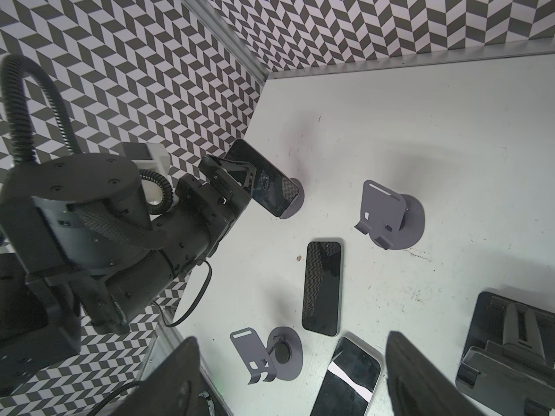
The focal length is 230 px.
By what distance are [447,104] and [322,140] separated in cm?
21.5

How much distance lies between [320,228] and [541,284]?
0.291 m

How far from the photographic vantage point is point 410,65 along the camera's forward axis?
419 mm

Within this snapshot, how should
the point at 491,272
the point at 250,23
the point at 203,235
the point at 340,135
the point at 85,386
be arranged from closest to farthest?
the point at 203,235 < the point at 491,272 < the point at 340,135 < the point at 250,23 < the point at 85,386

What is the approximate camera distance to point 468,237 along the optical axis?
296 millimetres

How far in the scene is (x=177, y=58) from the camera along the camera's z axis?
0.577 meters

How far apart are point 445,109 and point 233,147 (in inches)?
13.56

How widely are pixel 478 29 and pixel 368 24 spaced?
0.159 m

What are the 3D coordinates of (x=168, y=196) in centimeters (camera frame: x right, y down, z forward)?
(-11.0, -1.0, 23.9)

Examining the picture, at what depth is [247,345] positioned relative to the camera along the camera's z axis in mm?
360

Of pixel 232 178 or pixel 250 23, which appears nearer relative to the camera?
pixel 232 178

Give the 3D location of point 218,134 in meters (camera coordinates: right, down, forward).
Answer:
(-0.169, -0.201, 0.700)

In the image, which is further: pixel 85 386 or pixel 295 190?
pixel 85 386

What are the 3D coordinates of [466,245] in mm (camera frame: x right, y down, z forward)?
(249, 46, 295)

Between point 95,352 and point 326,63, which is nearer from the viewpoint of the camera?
point 326,63

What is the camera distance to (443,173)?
335 mm

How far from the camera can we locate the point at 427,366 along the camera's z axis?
0.067m

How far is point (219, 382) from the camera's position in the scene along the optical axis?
490mm

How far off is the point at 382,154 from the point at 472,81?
0.152m

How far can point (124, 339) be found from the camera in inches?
25.44

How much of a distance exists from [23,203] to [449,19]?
513 mm

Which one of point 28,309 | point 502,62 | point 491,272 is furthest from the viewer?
point 502,62

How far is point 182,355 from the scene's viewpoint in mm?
79
